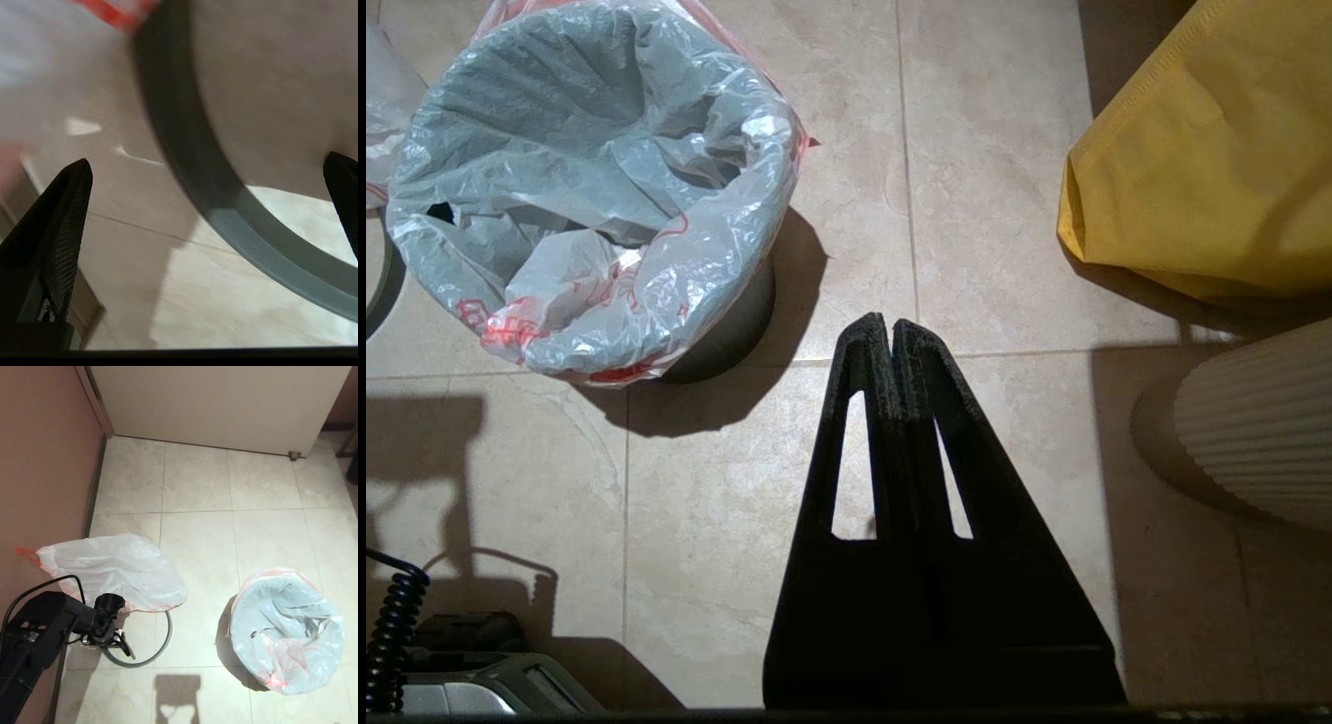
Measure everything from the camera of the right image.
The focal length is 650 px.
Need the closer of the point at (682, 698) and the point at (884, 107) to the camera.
the point at (682, 698)
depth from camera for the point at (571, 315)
~42.6 centimetres
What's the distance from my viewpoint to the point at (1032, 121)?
~72.0 centimetres
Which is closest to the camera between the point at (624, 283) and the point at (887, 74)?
the point at (624, 283)
